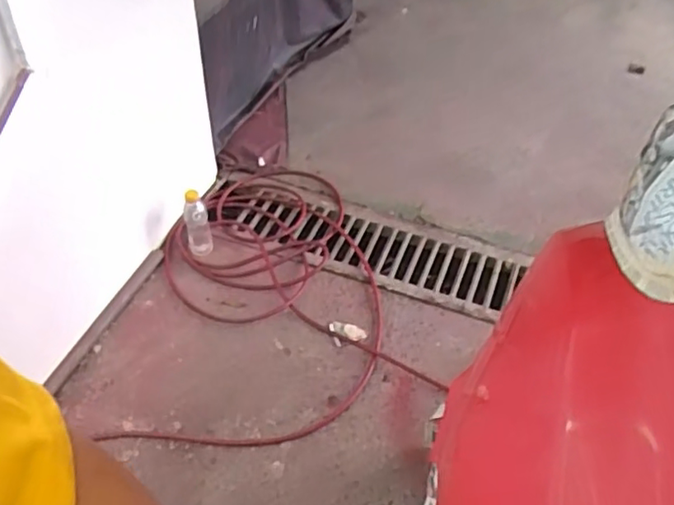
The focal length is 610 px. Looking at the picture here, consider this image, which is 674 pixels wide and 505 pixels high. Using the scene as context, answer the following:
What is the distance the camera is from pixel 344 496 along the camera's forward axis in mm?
1316

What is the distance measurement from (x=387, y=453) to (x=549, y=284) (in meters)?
0.737

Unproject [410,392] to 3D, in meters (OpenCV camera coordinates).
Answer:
(0.180, 0.342, 1.501)

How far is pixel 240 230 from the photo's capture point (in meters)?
1.874

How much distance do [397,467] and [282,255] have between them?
2.314 ft

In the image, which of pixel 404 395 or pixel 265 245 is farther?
pixel 265 245

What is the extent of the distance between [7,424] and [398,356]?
1.343 m

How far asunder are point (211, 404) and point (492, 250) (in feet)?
3.085

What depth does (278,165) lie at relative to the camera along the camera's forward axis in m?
2.088

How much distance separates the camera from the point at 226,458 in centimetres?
136.7

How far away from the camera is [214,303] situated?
5.516 ft

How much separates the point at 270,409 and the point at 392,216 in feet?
2.446

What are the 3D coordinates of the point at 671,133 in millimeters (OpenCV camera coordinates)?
(268, -95, 504)

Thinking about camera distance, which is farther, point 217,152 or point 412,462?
point 217,152

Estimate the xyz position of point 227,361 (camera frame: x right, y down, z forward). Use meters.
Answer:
(-0.282, 0.279, 1.560)

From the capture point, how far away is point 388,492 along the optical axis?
1329mm

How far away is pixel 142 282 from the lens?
67.88 inches

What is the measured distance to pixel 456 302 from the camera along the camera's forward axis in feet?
5.656

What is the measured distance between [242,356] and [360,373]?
0.306 meters

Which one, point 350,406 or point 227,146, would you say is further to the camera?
point 227,146

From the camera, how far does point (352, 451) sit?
139.7 cm

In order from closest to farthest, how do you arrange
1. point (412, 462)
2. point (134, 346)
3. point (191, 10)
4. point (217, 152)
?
1. point (412, 462)
2. point (134, 346)
3. point (191, 10)
4. point (217, 152)

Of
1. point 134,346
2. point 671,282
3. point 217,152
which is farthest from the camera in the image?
point 217,152
